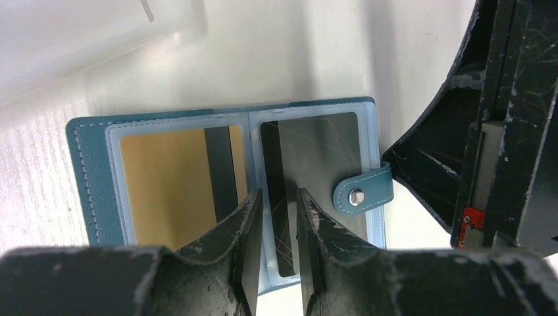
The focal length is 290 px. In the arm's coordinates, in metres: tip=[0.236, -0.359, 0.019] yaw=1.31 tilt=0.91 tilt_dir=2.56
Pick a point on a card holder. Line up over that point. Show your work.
Card holder: pixel (169, 166)
Spot straight below the gripper: (276, 193)
Gap right in the picture ~ -0.054 m
Gap up in the picture ~ 0.016 m
Picture right, in the arm's axes = (cos(yaw), sin(yaw)) = (cos(1.31), sin(1.31)) = (0.258, 0.966)
Picture up, in the arm's axes = (-sin(yaw), cos(yaw)) = (-0.966, 0.258)
Move = gap right * picture right + gap up * picture up = -0.054 * (0.258, 0.966) + 0.016 * (-0.966, 0.258) = (-0.029, -0.048) m
Goal = tip + move = (0.236, -0.359) + (-0.029, -0.048) = (0.207, -0.407) m
Length of the move = sqrt((-0.029)**2 + (-0.048)**2) = 0.056 m
Lined up before the move (within 0.02 m)? 0.056 >= 0.02, so no
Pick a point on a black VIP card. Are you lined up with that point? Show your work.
Black VIP card: pixel (310, 145)
Spot straight below the gripper: (276, 193)
Gap right in the picture ~ 0.019 m
Gap up in the picture ~ 0.026 m
Picture right, in the arm's axes = (cos(yaw), sin(yaw)) = (cos(1.31), sin(1.31)) = (0.258, 0.966)
Picture up, in the arm's axes = (-sin(yaw), cos(yaw)) = (-0.966, 0.258)
Move = gap right * picture right + gap up * picture up = 0.019 * (0.258, 0.966) + 0.026 * (-0.966, 0.258) = (-0.020, 0.025) m
Goal = tip + move = (0.236, -0.359) + (-0.020, 0.025) = (0.216, -0.334) m
Length of the move = sqrt((-0.020)**2 + 0.025**2) = 0.032 m
Lined up (within 0.02 m)? 0.032 >= 0.02, so no
